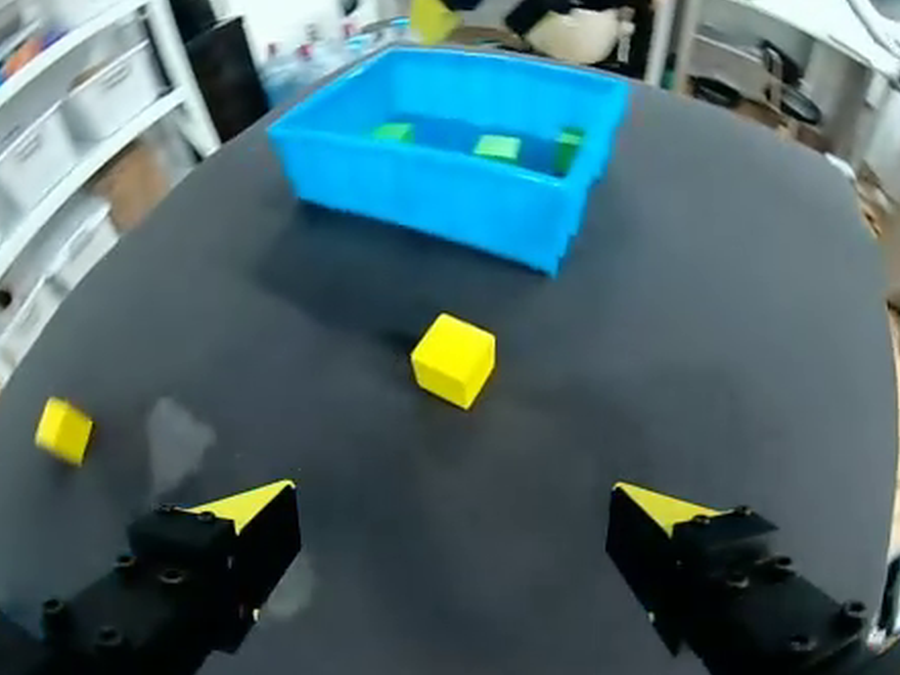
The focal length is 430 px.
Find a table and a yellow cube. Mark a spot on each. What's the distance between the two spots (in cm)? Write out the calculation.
Table: pixel (453, 671), depth ≈ 14.6 cm
Yellow cube: pixel (453, 361), depth ≈ 20.2 cm
Gap in the image plane ≈ 13.6 cm
Depth gap = 20.2 − 14.6 = 5.6 cm
Straight-line distance = √(gap in the image plane² + depth gap²) = √(13.6² + 5.6²) = 14.7 cm
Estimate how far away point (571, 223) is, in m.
0.24
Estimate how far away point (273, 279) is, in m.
0.28
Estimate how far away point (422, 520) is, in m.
0.19
